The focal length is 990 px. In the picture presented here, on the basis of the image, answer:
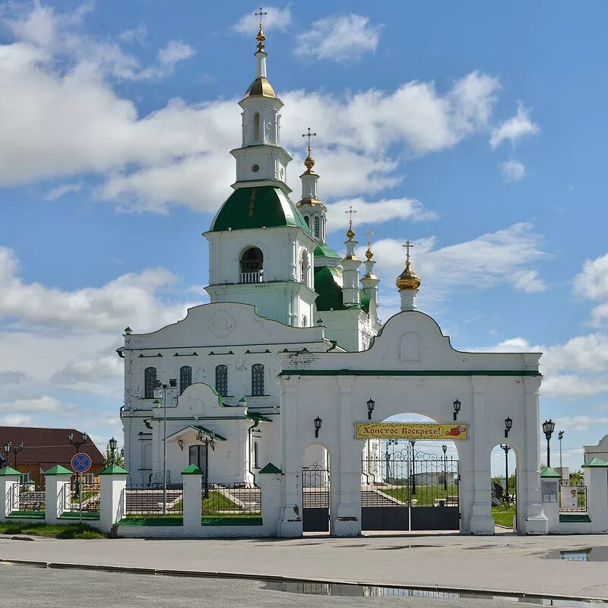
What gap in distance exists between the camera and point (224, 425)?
46.2 metres

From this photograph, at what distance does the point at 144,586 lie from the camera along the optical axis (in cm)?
1530

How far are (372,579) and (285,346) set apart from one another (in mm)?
32548

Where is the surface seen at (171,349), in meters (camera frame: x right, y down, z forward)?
(-6.68, 2.32, 49.69)

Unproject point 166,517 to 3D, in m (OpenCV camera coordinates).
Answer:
(-3.65, 5.69, 26.25)

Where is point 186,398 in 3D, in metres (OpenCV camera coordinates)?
(-5.56, 4.48, 46.72)

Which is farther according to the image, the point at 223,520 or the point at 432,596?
the point at 223,520

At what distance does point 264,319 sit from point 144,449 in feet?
28.3

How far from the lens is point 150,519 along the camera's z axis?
85.6ft

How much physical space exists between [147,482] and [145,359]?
21.4ft

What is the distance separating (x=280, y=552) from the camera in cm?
2148

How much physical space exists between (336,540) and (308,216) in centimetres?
5129

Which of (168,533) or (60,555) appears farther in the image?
(168,533)

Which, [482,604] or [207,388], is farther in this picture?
[207,388]

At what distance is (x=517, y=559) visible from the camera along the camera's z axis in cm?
1947

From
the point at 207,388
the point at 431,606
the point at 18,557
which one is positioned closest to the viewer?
the point at 431,606

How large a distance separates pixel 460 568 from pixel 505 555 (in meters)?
2.83

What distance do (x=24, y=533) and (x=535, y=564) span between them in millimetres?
14728

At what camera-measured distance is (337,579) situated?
53.6 ft

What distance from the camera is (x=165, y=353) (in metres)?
49.8

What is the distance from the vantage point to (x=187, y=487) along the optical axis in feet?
85.3

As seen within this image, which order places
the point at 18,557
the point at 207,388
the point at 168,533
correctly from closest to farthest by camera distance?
the point at 18,557 → the point at 168,533 → the point at 207,388

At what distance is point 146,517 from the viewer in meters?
26.6
